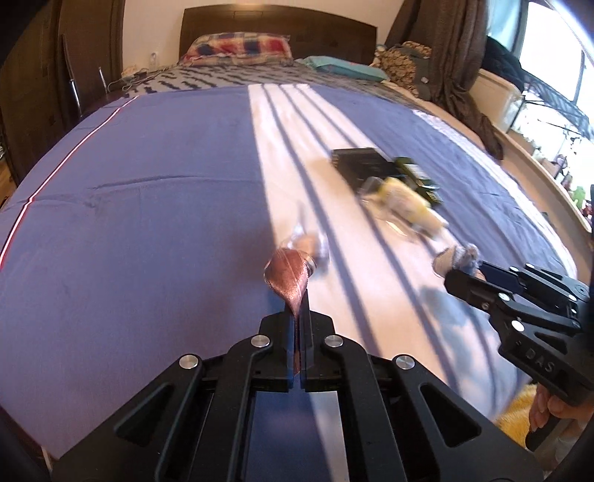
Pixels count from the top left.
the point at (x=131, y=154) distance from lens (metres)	0.256
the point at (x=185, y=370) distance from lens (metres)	0.060
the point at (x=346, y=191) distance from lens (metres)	0.249
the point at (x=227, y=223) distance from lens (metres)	0.194
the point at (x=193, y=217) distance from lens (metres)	0.192
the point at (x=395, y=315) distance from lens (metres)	0.154
